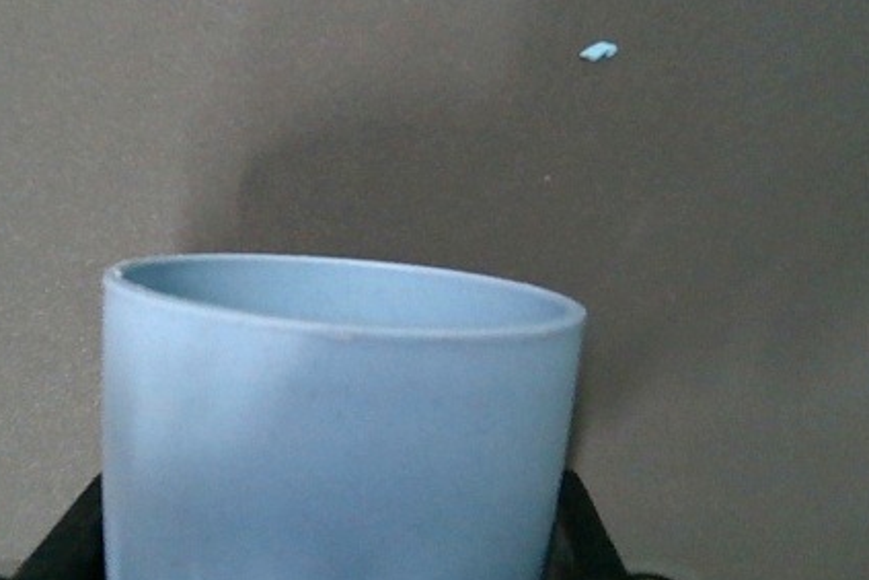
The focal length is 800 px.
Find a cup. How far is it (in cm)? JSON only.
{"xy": [337, 432], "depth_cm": 10.4}
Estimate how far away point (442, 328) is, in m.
0.17
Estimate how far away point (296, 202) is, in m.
0.17
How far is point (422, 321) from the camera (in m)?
0.17
